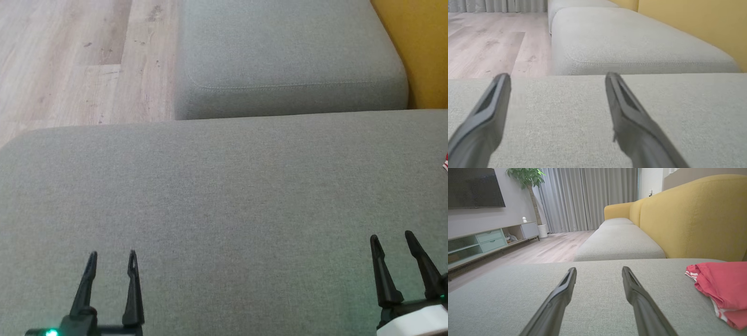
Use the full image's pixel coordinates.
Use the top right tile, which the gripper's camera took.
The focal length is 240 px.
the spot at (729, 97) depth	421 millimetres
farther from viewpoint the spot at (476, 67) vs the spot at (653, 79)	The spot at (476, 67)
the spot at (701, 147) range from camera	305 millimetres
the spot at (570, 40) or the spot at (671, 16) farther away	The spot at (671, 16)
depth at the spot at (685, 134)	323 millimetres
